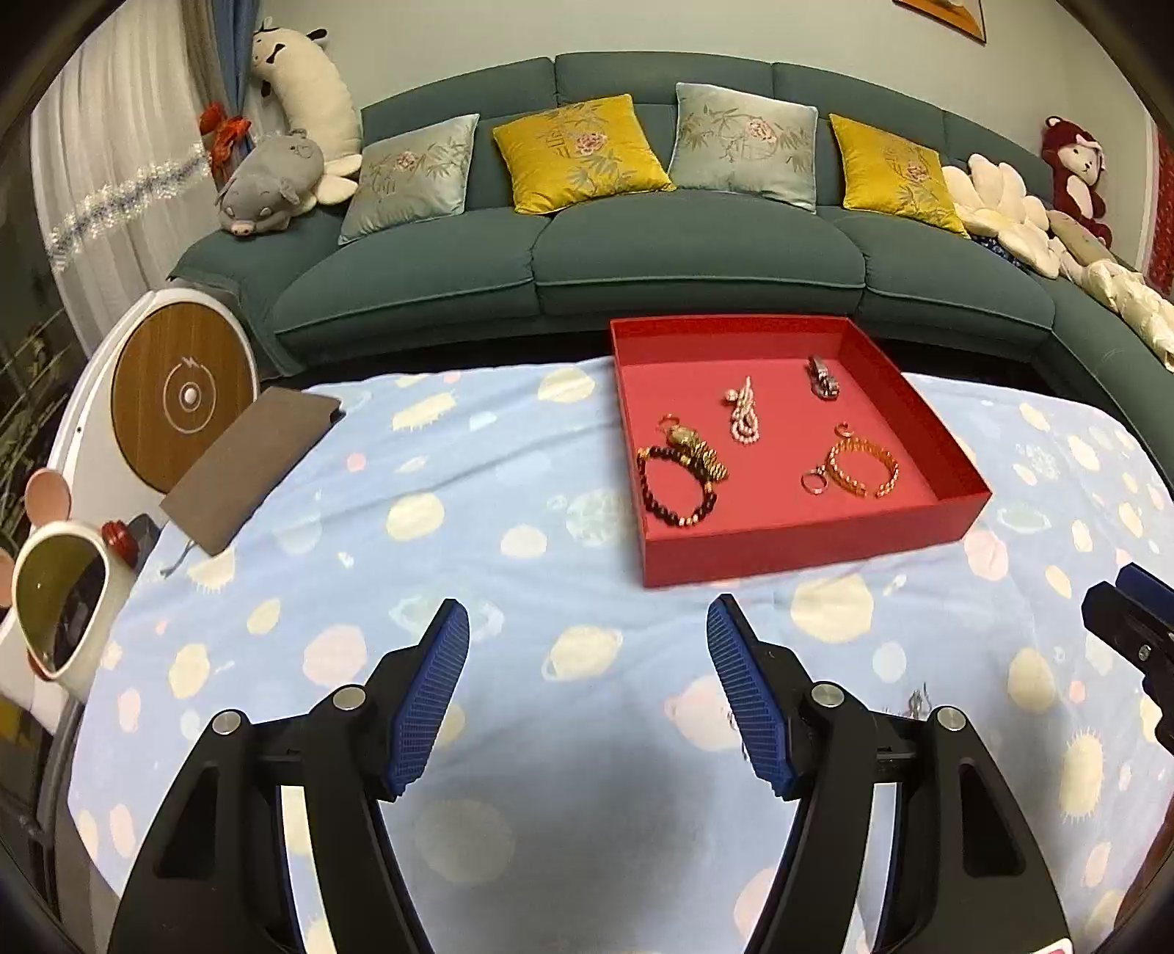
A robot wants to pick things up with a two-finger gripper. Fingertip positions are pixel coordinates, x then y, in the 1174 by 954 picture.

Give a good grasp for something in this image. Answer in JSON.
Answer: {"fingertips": [[798, 376], [844, 388]]}

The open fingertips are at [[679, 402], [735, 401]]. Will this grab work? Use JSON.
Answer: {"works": false, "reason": "finger_hits_object"}

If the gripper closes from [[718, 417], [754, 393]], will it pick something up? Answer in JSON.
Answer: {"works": true}

